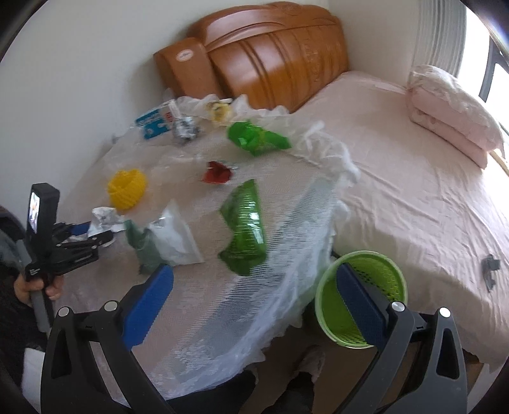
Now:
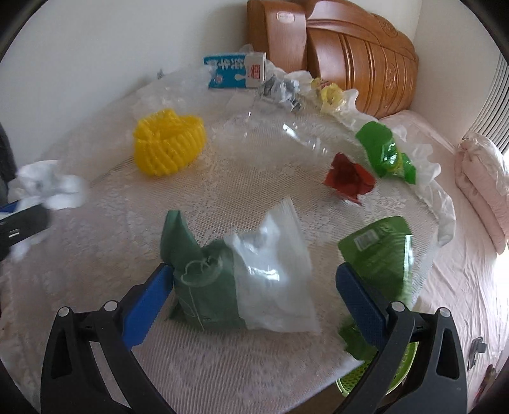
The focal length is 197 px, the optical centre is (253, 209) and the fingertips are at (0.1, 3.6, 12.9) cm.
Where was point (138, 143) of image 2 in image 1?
[111, 195]
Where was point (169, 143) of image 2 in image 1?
[125, 190]
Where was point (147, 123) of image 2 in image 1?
[112, 182]
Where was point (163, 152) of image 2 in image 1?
[124, 196]
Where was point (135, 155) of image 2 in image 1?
[112, 202]
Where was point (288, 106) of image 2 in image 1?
[189, 136]
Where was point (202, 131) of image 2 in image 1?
[141, 176]
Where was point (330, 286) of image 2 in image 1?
[216, 235]
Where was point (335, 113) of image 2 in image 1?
[225, 123]
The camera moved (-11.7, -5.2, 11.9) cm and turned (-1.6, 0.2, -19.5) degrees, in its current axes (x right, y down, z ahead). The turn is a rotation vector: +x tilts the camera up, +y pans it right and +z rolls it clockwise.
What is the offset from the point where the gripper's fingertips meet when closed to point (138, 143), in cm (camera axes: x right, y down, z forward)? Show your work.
Same point in image 1: (111, 195)
Lens distortion: too large to triangulate
Depth by eye ≈ 16.1 cm
Right of the camera ≈ -11.3 cm
Down from the camera ≈ -6.5 cm
From the fingertips = (right, down, depth) − fingertips = (-11.3, -6.5, 16.1) − (0.1, 3.6, 12.9) = (-11.4, -10.1, 3.2) cm
Would closing now pinch that exact spot? no
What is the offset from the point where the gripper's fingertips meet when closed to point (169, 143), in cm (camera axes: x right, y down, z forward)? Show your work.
Same point in image 1: (125, 190)
Lens distortion: too large to triangulate
Depth by eye ≈ 16.0 cm
Right of the camera ≈ -7.6 cm
Down from the camera ≈ -6.0 cm
From the fingertips = (right, down, depth) − fingertips = (-7.6, -6.0, 16.0) − (0.1, 3.6, 12.9) = (-7.7, -9.6, 3.1) cm
Would closing now pinch that exact spot? no
